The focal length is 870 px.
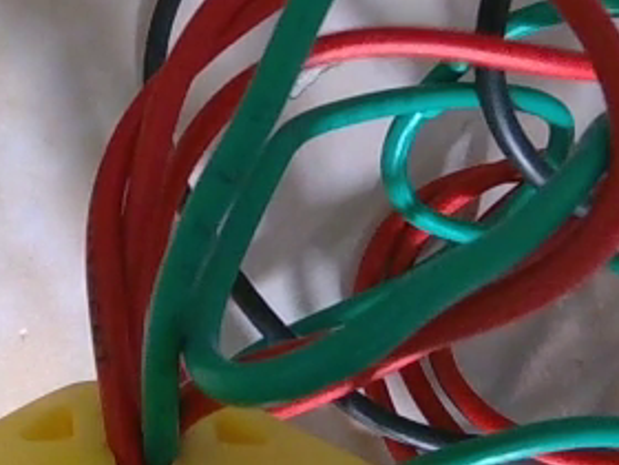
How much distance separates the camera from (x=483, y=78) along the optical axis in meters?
0.106

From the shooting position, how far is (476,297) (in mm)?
72

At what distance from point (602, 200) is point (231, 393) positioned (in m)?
0.031

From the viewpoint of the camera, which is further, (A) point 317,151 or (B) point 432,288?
(A) point 317,151

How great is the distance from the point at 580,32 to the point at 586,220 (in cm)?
1.7

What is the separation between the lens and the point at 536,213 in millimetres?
69

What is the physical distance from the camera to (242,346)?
0.123 m

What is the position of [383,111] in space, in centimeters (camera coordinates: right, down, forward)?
(0.9, -1.5, 11.4)

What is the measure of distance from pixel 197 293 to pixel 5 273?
0.054 metres

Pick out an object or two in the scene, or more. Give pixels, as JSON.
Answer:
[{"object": "green cable", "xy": [173, 313]}]

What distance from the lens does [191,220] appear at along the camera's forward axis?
0.070 metres

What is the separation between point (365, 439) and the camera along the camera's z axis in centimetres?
12.9

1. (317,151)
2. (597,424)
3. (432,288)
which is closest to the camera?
(432,288)

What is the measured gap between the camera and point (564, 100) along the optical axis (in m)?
0.141

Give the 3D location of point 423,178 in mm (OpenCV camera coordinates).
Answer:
(17, -8, 136)

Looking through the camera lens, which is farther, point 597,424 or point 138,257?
point 597,424

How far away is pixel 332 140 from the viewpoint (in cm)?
13.2
